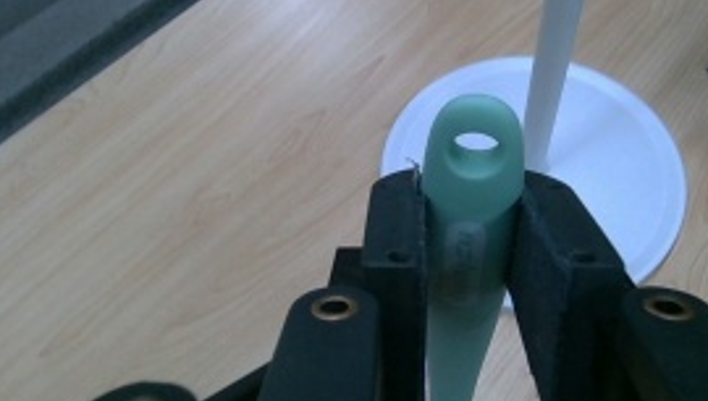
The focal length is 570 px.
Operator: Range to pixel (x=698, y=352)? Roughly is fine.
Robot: roughly 6 cm
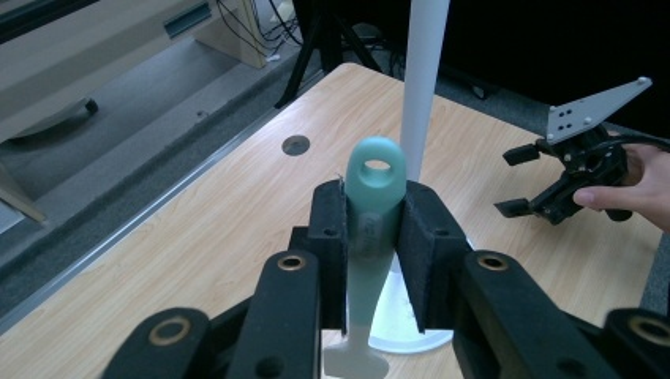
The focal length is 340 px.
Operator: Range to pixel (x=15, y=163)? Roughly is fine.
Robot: roughly 149 cm
